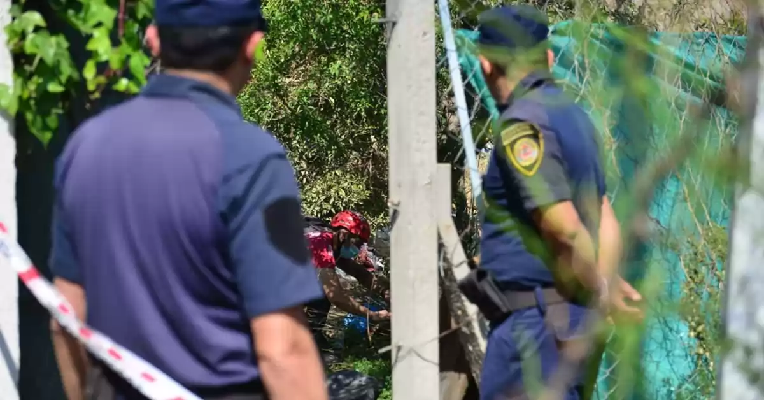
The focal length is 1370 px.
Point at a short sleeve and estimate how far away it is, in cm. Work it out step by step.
Pixel: (268, 238)
Endpoints: (256, 164), (280, 308)
Size in pixels = √((280 - 256)² + (308 - 164)²) = 146 px
Real size ≈ 27.1 cm
Distance from the camera = focal length × real size / size in pixels = 1370 × 27.1 / 146 = 254.3 cm
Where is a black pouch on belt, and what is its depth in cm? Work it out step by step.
Pixel: (485, 294)
Endpoints: (467, 274), (505, 316)
Size in pixels = √((505 - 467)² + (316 - 274)²) = 57 px
Real size ≈ 15.7 cm
Distance from the camera = focal length × real size / size in pixels = 1370 × 15.7 / 57 = 377.4 cm
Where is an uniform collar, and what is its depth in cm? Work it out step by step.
Pixel: (187, 90)
Endpoints: (148, 82), (235, 99)
Size in pixels = √((235 - 148)² + (99 - 82)²) = 89 px
Real size ≈ 17.0 cm
Distance from the camera = focal length × real size / size in pixels = 1370 × 17.0 / 89 = 261.7 cm
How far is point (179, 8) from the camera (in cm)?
259.6
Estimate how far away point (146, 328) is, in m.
2.61
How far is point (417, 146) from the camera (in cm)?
386.2
